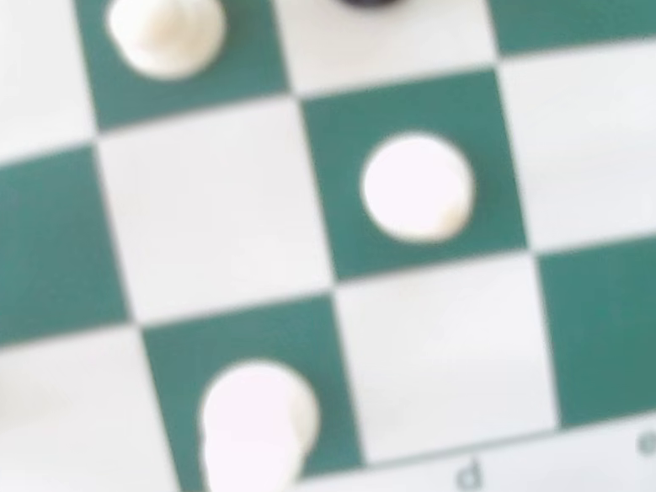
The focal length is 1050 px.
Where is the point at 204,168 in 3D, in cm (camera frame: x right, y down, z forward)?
(-2.3, -1.4, 19.1)

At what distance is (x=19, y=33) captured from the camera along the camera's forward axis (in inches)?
7.40

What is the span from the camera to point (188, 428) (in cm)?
19.8

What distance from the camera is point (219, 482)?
0.162m

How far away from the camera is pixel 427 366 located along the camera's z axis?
0.644ft

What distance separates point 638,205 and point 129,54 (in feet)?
0.325

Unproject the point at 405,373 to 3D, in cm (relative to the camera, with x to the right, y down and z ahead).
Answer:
(1.5, 2.4, 19.6)

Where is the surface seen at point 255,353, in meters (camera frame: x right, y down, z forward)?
(-0.014, 0.020, 0.196)

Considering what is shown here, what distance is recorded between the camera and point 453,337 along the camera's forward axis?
19.5cm

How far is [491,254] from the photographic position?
0.634 ft

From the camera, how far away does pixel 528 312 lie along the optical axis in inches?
7.67

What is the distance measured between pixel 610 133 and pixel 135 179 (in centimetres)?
9.0

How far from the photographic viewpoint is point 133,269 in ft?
0.635

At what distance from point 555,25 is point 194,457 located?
109 mm

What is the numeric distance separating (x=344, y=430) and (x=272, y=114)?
2.43 inches

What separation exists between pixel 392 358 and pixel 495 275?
0.025 m

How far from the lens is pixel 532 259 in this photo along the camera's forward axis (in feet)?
0.635
